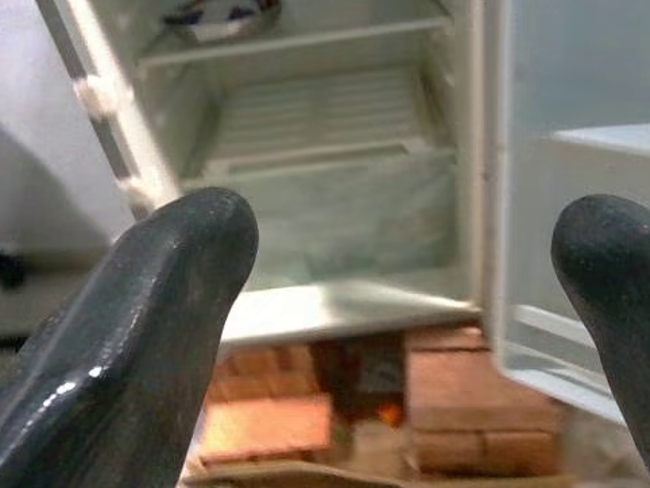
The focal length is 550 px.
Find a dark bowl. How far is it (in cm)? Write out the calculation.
Pixel: (223, 11)
Edge pixels: (162, 18), (278, 15)
Span in pixels = √((278 - 162)² + (18 - 15)²) = 116 px
Actual span ≈ 14.4 cm
Depth = focal length · actual span / span in pixels = 550 · 14.4 / 116 = 68.3 cm
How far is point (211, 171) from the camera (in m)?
0.740
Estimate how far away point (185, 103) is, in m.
0.773
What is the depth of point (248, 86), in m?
0.899
